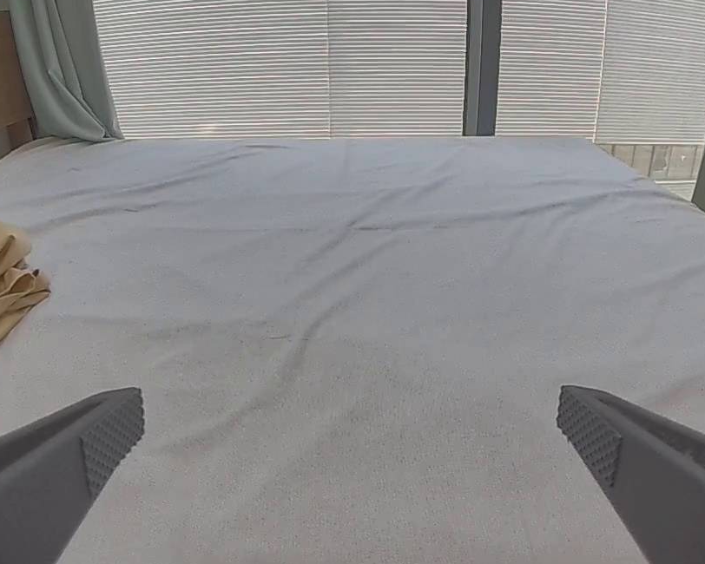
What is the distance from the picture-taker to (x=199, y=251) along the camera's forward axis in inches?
29.16

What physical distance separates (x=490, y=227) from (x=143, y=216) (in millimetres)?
676

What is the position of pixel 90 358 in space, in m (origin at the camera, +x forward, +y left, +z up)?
(0.513, 0.315, -0.106)

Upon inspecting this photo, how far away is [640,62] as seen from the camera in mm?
1282

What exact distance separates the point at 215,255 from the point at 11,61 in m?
1.248

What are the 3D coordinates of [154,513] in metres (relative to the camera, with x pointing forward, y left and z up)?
(0.358, 0.164, -0.203)

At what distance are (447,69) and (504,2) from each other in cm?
30.5

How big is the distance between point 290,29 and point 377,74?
0.336 metres

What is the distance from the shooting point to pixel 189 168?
3.669ft

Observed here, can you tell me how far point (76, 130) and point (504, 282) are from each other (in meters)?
1.404

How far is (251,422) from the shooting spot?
0.448 metres

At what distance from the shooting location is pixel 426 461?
0.406 metres

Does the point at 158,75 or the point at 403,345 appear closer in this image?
the point at 403,345

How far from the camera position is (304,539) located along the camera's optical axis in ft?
1.135

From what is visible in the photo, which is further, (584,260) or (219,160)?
(219,160)

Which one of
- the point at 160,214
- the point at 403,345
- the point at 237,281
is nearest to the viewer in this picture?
the point at 403,345

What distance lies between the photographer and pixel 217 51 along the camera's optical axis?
134.4cm

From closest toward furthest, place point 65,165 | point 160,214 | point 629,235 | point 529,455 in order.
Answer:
point 529,455
point 629,235
point 160,214
point 65,165

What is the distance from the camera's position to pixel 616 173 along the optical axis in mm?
1065

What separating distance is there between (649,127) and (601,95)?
0.817ft

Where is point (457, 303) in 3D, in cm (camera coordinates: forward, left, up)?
(61.5, -14.3, -3.1)

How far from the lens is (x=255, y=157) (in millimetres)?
1205

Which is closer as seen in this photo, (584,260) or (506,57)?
(584,260)
